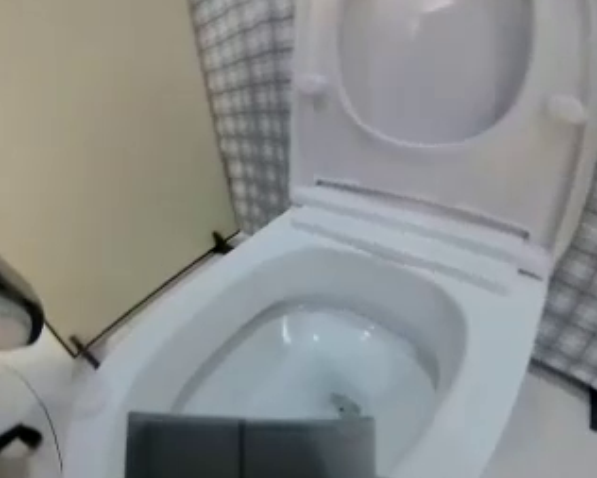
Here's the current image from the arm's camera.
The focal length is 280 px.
Checking: how far is pixel 34,252 from my camera right now in mm?
Answer: 624
Which one is closer up, pixel 169,146 or pixel 356,310?
Answer: pixel 356,310
How far away from the viewer does pixel 367,380 sit in mm?
Answer: 403
Estimate the real-world distance between pixel 197,369 and pixel 169,146. Use mm.
Answer: 914
Which is at less depth: pixel 418,467 or pixel 197,369?
Answer: pixel 418,467
